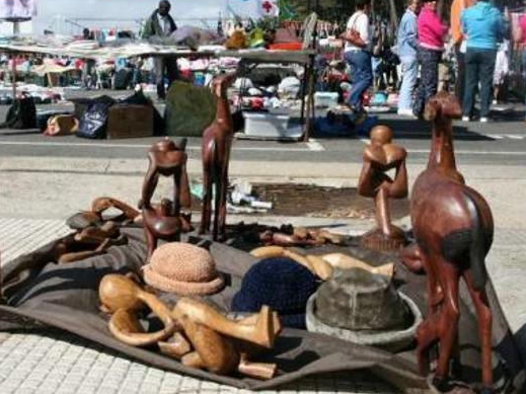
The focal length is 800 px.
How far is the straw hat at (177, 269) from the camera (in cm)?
381.2
